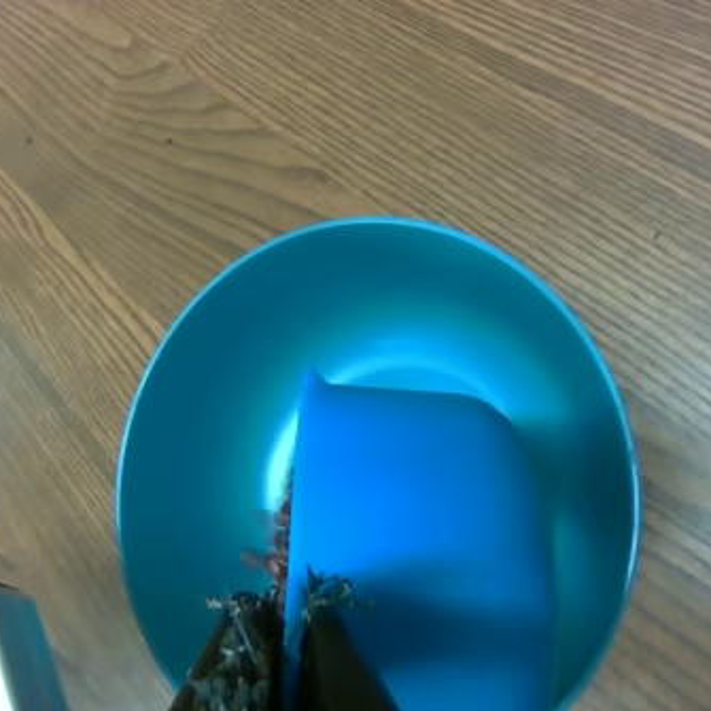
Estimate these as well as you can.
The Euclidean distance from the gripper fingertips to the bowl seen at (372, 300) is 17.5 cm.
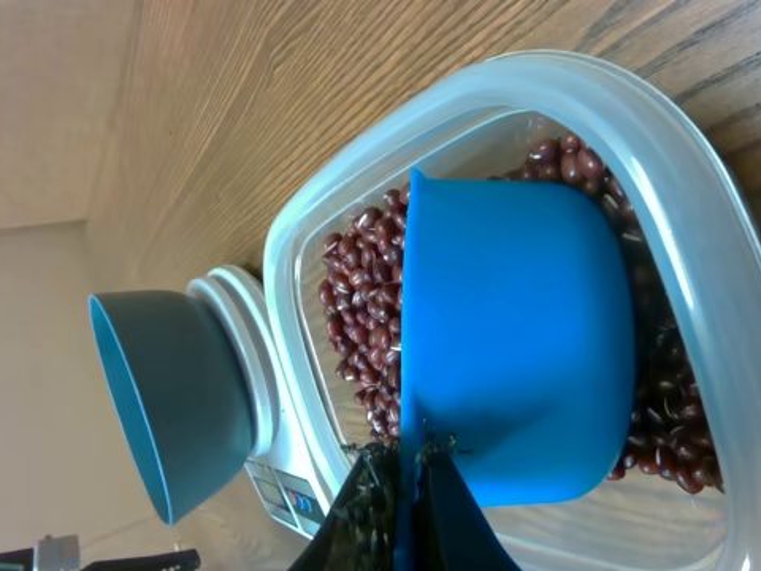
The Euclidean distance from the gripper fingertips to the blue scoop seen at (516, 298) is 3.8 cm.
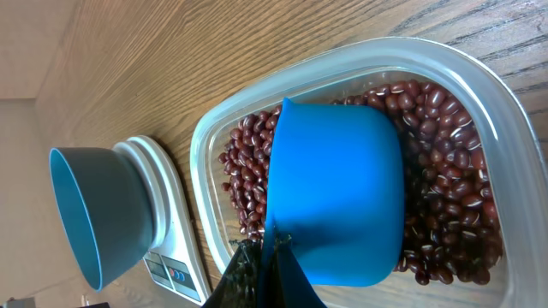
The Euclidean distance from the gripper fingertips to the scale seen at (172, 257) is 29.9 cm.
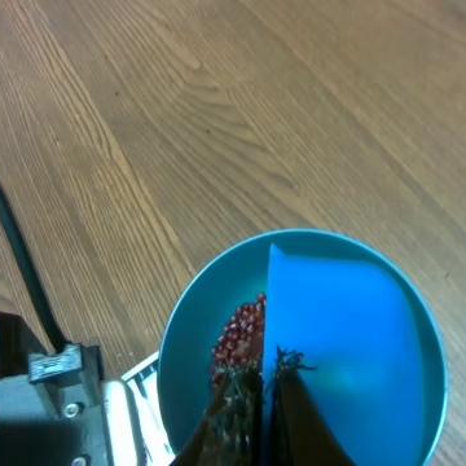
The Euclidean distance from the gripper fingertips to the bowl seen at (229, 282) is 20.2 cm.
